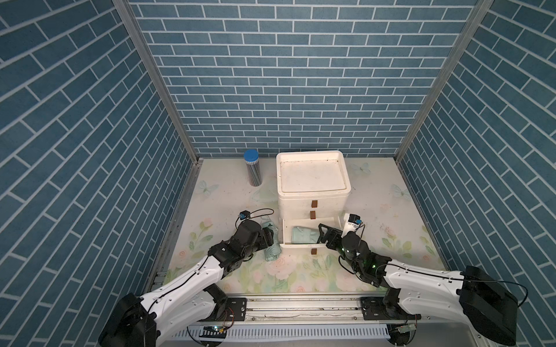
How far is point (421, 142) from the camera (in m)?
1.07
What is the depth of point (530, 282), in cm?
59.1
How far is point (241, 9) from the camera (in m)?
0.73
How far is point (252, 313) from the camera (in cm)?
75.3
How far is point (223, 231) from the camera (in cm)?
96.2
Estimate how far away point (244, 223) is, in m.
0.65
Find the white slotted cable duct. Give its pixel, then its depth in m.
(357, 332), 0.716 m
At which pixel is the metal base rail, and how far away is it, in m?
(261, 310), 0.767 m
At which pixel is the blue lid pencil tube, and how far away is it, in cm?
(251, 156), 96.1 cm
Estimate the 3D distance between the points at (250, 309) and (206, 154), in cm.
85.6
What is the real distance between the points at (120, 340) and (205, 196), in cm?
70.1
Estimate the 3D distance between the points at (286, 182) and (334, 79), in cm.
49.6
